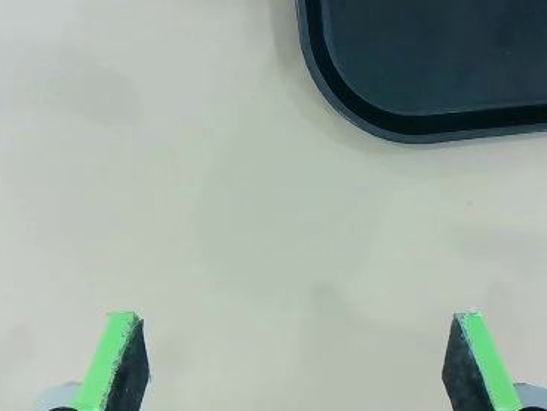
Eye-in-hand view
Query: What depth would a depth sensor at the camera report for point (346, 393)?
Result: Roughly 0.309 m from the viewpoint.
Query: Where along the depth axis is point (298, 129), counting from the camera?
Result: The depth is 0.282 m.
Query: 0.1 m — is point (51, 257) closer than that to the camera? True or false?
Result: false
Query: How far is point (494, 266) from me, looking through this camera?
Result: Estimated at 0.295 m.
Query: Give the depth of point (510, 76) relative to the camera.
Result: That's 0.270 m.
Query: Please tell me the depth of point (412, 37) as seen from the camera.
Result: 0.268 m, roughly.
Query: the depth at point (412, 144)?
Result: Roughly 0.284 m.
